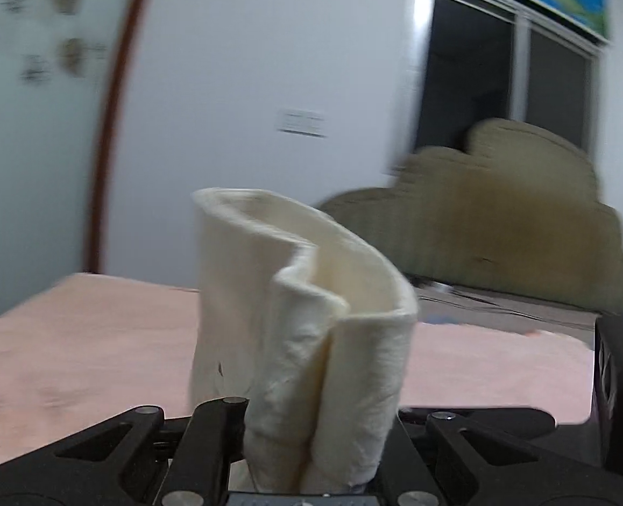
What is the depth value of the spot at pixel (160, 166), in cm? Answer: The camera is 152cm from the spot at pixel (160, 166).
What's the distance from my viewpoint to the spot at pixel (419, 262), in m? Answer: It's 1.58m away.
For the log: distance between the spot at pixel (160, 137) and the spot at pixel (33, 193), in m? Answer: Approximately 0.64m.
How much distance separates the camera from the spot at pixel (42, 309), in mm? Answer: Maybe 545mm.
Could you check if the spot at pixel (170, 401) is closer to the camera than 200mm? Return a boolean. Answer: false
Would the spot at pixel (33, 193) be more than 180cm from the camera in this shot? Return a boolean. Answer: false
